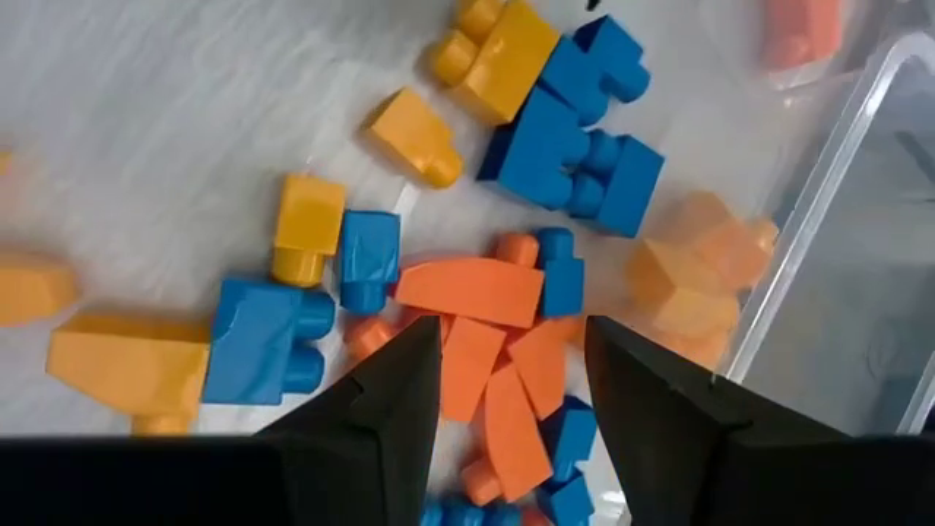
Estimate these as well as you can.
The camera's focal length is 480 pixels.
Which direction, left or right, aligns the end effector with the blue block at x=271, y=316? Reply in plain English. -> To bring the tool in line with the blue block at x=271, y=316, nudge it left.
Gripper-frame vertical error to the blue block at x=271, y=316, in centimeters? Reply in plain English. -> The up/down offset of the blue block at x=271, y=316 from the tool axis, in gripper coordinates, is 5.6 cm down.
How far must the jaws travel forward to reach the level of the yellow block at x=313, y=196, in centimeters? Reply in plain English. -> The fingertips would draw even with the yellow block at x=313, y=196 after a forward move of 14.4 cm.
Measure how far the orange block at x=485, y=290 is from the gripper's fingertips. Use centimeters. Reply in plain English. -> From the end effector fingertips to the orange block at x=485, y=290 it is 18.2 cm.
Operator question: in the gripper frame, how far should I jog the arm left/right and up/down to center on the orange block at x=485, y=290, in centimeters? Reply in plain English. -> The sideways and vertical offset from the gripper's axis to the orange block at x=485, y=290 is 0.1 cm to the right and 6.3 cm down.
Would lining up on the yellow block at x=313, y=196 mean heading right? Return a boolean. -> False
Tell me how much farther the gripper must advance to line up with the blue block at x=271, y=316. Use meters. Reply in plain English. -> To be level with the blue block at x=271, y=316, the gripper must still advance 0.121 m.
